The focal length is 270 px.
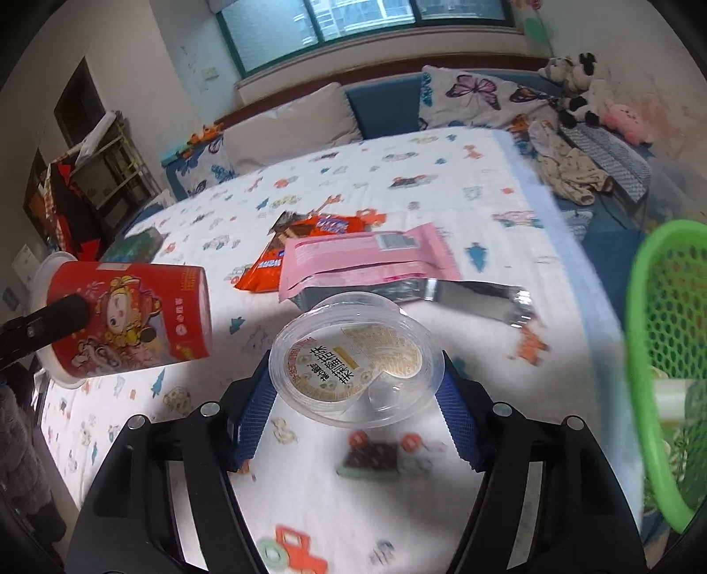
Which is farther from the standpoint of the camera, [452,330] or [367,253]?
[367,253]

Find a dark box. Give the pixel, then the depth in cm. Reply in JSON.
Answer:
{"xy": [137, 247], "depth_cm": 38.1}

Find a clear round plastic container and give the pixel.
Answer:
[354, 362]

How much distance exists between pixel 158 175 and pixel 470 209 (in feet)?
6.69

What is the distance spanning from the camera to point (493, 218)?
0.728 ft

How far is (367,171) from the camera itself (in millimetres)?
351

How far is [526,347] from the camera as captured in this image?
0.14 metres

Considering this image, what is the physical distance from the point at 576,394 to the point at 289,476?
172 mm

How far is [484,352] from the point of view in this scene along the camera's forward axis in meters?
0.15

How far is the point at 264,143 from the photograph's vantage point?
3.273ft

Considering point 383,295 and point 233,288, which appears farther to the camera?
point 233,288

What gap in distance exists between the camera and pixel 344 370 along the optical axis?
99 mm

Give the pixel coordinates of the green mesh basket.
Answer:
(663, 353)

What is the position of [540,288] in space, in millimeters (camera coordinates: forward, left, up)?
(161, -131, -2)

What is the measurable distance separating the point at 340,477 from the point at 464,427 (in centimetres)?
8.8

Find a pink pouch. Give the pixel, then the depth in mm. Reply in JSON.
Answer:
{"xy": [367, 256], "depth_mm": 185}

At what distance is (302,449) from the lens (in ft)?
0.45

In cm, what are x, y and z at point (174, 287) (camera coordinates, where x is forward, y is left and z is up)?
(12.0, 9.5, -0.1)

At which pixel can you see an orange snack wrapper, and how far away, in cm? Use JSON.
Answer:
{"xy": [268, 272], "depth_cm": 22.9}

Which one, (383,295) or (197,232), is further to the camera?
(197,232)

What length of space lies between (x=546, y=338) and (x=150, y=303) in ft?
0.74

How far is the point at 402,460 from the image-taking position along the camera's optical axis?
0.12m
